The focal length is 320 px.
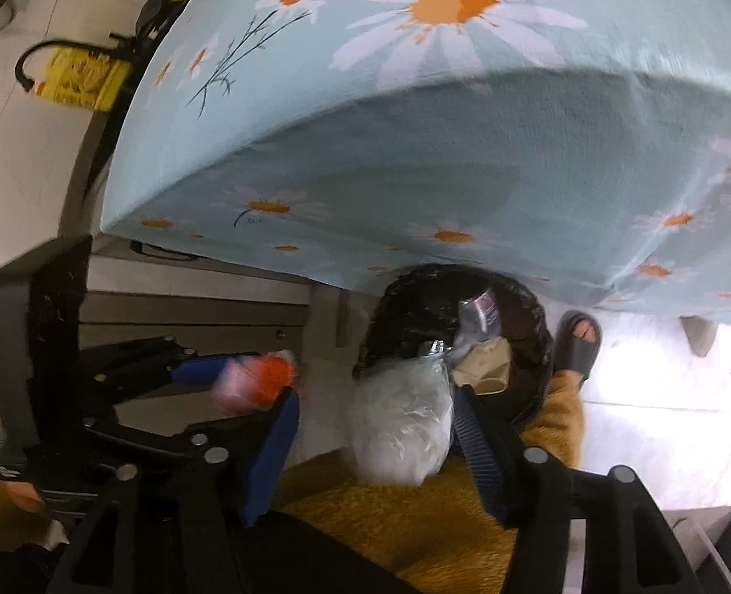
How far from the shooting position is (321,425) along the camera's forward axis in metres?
1.137

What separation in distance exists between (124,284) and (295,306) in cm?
62.8

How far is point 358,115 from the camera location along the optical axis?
65 mm

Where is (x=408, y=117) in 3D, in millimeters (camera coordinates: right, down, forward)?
(9, -40, 64)

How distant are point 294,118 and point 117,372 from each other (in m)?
0.172

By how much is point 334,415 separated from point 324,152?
112.6cm

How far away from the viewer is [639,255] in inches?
4.73

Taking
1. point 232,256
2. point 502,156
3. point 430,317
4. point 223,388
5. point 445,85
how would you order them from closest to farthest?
point 445,85 → point 502,156 → point 223,388 → point 232,256 → point 430,317

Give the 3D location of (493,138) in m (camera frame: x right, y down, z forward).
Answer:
(0.030, -0.038, 0.065)

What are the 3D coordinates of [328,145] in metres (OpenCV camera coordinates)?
(-0.010, -0.042, 0.082)

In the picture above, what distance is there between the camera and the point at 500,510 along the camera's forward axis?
0.063 m

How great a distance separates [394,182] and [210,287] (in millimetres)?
864

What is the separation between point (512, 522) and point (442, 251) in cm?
19.7

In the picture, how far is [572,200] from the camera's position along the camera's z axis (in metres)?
0.088

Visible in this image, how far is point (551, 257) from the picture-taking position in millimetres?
173

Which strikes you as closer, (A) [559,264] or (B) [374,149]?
(B) [374,149]

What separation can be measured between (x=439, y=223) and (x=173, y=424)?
0.897m

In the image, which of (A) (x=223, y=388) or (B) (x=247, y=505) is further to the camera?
(A) (x=223, y=388)

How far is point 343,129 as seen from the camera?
0.236ft

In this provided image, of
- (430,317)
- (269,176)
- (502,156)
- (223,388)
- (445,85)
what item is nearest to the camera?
(445,85)

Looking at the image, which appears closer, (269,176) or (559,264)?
(269,176)

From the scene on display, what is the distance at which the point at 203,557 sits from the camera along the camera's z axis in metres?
0.040

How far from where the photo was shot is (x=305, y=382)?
3.905ft
